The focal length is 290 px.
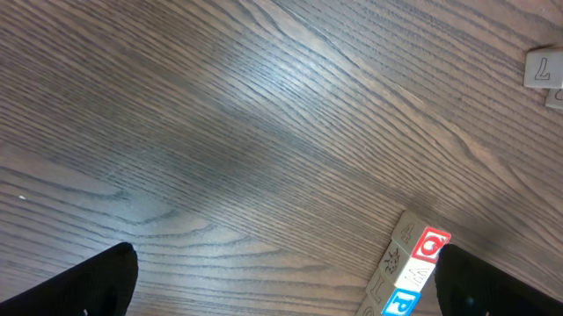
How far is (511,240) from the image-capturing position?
0.993 feet

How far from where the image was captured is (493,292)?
0.07m

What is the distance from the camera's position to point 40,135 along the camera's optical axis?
18.1 cm

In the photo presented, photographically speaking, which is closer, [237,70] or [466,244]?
[237,70]

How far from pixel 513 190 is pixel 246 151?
0.883ft

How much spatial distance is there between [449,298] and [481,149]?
0.23 metres

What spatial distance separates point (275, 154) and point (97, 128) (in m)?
0.12

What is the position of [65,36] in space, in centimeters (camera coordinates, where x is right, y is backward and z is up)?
(-13.0, -16.9, 7.3)

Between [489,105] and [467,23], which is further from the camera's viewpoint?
[489,105]

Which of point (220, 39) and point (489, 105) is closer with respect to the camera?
point (220, 39)

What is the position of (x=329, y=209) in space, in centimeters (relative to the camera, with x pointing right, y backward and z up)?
(4.0, -24.3, -4.3)

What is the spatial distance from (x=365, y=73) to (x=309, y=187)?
9.9cm

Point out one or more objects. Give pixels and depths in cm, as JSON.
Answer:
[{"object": "pale cube", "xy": [544, 68], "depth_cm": 22.9}]

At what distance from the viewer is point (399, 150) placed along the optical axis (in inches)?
9.50

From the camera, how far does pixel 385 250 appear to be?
269 millimetres

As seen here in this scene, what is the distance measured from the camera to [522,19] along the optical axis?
9.08 inches

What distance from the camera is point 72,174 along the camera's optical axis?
7.56 inches

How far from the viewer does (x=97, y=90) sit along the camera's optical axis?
7.12 inches
